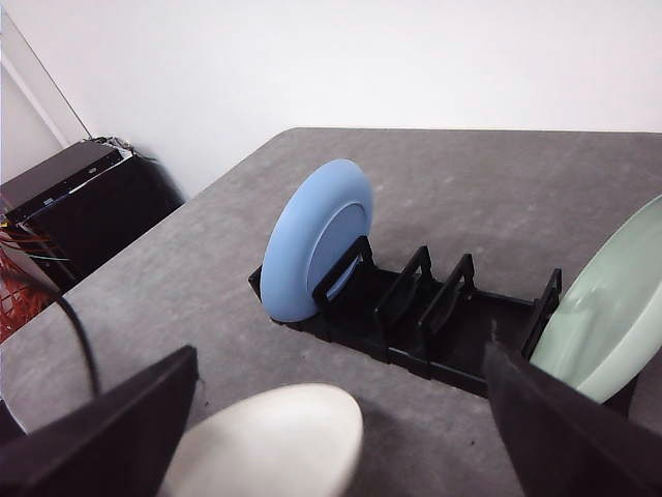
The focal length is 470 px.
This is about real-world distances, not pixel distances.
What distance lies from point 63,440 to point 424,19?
0.802 meters

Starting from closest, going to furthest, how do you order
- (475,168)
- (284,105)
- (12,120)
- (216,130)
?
(475,168) → (284,105) → (216,130) → (12,120)

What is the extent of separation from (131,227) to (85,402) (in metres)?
1.289

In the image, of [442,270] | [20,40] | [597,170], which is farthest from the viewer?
[20,40]

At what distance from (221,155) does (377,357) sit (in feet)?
3.601

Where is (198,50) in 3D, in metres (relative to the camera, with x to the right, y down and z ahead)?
(-0.352, -0.488, 1.165)

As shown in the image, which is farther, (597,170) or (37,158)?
(37,158)

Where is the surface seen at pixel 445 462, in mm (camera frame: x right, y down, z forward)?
(89, 183, 399)

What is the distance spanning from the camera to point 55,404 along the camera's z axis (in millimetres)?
626

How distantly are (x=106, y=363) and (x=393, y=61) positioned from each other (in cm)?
67.6

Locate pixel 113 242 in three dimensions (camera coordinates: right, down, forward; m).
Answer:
(-0.840, -0.016, 1.742)

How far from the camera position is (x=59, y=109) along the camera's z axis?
2048 millimetres

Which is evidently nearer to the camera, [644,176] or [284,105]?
[644,176]

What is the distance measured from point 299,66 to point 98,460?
39.47 inches

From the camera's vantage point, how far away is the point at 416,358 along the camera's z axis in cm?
46.4

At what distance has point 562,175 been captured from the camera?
0.646 meters

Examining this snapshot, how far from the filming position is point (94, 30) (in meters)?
1.419

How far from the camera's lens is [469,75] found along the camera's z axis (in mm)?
769

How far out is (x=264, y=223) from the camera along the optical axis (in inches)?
32.32

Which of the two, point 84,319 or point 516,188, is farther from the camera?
point 84,319

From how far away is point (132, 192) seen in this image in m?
1.759

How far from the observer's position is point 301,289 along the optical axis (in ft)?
1.608

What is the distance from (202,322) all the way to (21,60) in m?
1.916
